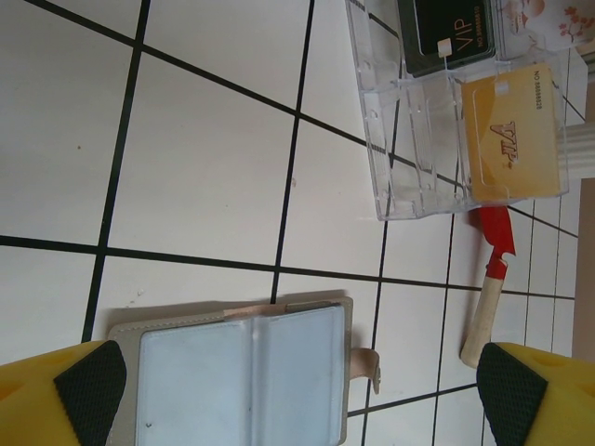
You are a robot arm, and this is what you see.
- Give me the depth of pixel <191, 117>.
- about 19.3 cm
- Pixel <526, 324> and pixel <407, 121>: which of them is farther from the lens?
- pixel <526, 324>
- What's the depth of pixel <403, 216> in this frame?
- about 29.7 cm
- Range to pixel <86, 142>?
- about 16.3 cm
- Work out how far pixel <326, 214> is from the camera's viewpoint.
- about 25.2 cm
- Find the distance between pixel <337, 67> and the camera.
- about 25.8 cm
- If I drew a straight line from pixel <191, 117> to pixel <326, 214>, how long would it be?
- about 10.8 cm
